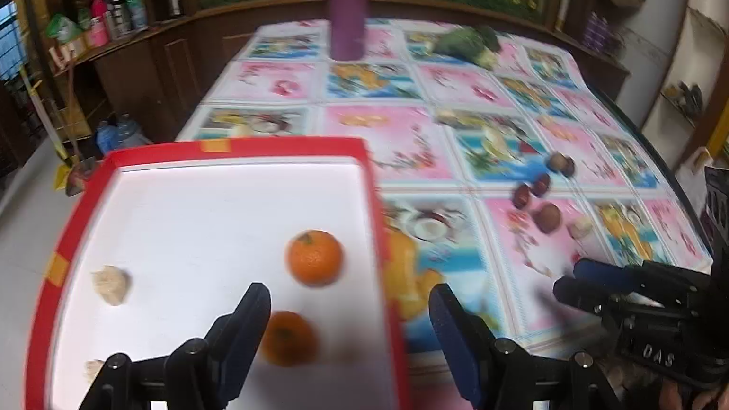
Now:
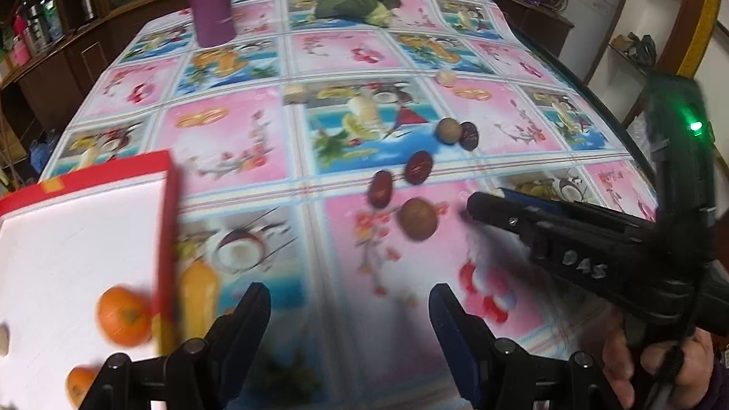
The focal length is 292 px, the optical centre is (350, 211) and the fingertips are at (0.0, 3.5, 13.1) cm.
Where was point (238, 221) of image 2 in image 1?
[422, 205]
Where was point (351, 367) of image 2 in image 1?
[516, 314]
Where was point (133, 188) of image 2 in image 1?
[315, 165]
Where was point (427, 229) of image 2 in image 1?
[552, 227]
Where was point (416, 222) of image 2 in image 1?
[547, 221]
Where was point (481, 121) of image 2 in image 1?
[574, 157]
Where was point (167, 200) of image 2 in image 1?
[368, 178]
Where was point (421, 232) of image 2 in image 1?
[549, 228]
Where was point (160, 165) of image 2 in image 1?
[352, 150]
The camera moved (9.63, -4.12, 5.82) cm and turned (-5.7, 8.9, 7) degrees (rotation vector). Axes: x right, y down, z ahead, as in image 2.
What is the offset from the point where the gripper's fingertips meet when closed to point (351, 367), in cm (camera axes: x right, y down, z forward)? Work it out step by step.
Match in image 1: (516, 314)
Lens distortion: too large to triangulate
Estimated depth ≈ 13.9 cm
Right of the camera ≈ 0.0 cm
Down from the camera ≈ 8.2 cm
Offset = (right, down, depth) - fingertips = (0.0, 8.2, 13.9) - (0.0, 3.5, 13.1) = (0.0, 4.7, 0.8) cm
Between the fingers? no
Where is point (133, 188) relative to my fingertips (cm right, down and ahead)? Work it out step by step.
Match in image 1: (315, 165)
Lens distortion: too large to triangulate
Estimated depth ≈ 18.7 cm
Right of the camera ≈ -17.4 cm
Down from the camera ≈ -1.9 cm
Offset = (right, down, depth) - fingertips = (-17.4, -1.9, 18.7) - (0.0, 3.5, 13.1) = (-17.4, -5.4, 5.6) cm
Between the fingers? no
